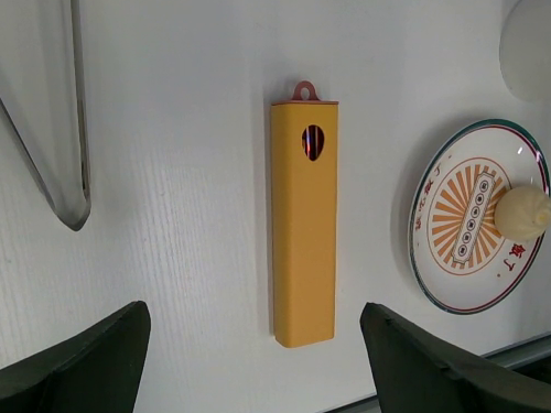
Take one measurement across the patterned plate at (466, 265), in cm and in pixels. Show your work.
Actual size ≈ 19.8 cm
Edges: (463, 313), (492, 120)
Size in pixels = √((492 − 463)² + (313 − 120)²) = 195 px
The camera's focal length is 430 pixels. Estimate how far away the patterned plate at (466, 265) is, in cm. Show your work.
Depth = focal length × actual size ÷ size in pixels = 430 × 19.8 ÷ 195 = 43.7 cm
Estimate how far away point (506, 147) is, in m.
0.44
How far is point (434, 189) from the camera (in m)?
0.42
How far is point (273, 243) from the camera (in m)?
0.36
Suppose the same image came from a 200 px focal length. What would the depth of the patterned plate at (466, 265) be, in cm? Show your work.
Depth = focal length × actual size ÷ size in pixels = 200 × 19.8 ÷ 195 = 20.3 cm
